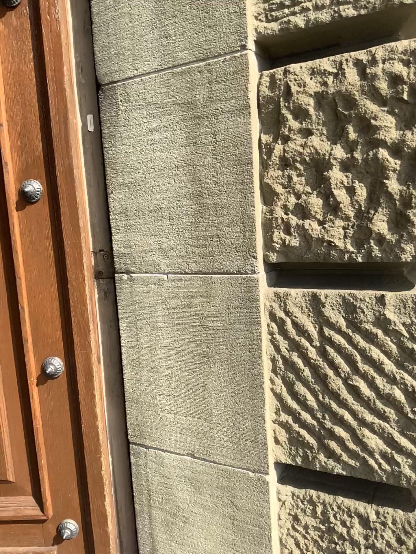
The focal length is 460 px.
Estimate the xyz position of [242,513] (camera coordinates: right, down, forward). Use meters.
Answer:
(0.09, 0.63, 1.21)

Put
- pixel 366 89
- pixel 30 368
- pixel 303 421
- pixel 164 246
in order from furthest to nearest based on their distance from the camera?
pixel 30 368, pixel 164 246, pixel 303 421, pixel 366 89

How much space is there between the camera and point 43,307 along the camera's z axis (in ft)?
4.47

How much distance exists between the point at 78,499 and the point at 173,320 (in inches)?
26.2

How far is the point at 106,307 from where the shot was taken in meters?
1.39

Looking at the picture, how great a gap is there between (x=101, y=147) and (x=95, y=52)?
0.82ft

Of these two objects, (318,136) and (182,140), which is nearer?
(318,136)

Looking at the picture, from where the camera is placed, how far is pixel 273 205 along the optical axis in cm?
108

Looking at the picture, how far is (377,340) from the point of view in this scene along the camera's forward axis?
1.01 metres

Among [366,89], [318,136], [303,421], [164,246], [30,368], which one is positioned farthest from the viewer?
[30,368]

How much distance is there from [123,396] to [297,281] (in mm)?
621

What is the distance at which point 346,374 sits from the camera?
3.45 feet

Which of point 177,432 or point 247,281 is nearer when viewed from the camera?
point 247,281

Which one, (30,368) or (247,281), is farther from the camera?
(30,368)

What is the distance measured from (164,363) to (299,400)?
0.37 m

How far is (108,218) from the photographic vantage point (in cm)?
132

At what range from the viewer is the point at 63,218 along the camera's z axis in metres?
1.29

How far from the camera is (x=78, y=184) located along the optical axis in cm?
129

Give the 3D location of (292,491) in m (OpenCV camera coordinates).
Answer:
(0.22, 0.56, 1.18)

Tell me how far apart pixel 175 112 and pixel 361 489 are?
40.5 inches

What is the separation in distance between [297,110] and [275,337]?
53 centimetres

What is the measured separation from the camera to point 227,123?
109 cm

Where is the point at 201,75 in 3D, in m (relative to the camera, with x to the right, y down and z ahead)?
(-0.01, -0.47, 1.10)
